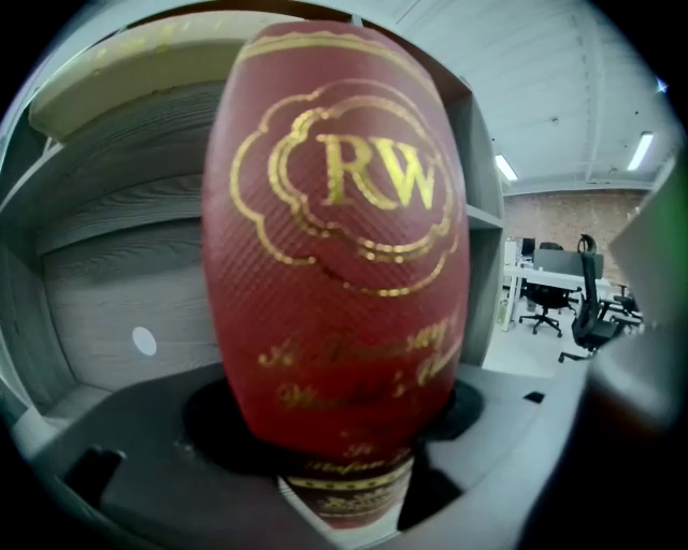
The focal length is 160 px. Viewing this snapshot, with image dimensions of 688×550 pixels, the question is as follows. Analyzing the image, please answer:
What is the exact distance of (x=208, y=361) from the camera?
0.18m

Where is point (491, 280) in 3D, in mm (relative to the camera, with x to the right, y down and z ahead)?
(245, 10, 214)

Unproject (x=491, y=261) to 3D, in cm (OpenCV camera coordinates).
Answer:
(24.3, -2.2, 21.2)

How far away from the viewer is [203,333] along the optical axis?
0.18 m

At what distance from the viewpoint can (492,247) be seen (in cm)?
20.8

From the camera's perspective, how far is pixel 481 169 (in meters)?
0.20

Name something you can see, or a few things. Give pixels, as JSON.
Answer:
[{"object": "red book", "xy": [339, 269]}]

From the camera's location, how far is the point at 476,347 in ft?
0.78

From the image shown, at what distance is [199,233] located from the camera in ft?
0.53

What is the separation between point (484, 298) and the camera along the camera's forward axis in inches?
8.96

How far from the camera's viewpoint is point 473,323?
246mm
